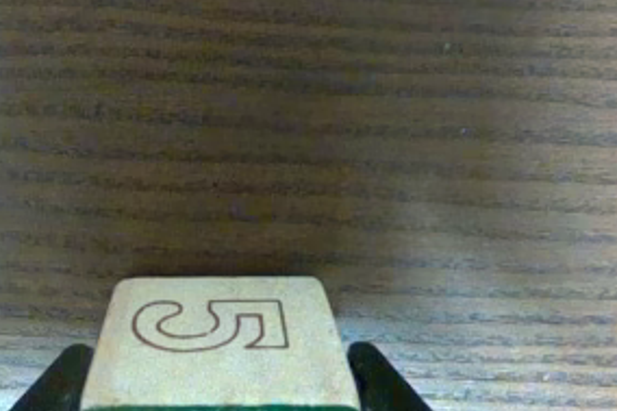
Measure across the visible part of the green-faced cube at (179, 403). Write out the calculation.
Physical span ≈ 2.9 cm
Opposite edges: (81, 403), (357, 403)
Apparent span = 357 - 81 = 276 px
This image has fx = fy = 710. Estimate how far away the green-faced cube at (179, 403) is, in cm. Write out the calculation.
Distance = focal length * physical span / apparent span = 710 * 2.9 / 276 = 7.5 cm
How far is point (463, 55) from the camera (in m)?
0.101
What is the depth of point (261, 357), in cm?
8.1
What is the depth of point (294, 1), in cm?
9.9
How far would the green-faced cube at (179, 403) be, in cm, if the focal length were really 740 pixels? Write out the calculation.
Distance = focal length * physical span / apparent span = 740 * 2.9 / 276 = 7.8 cm
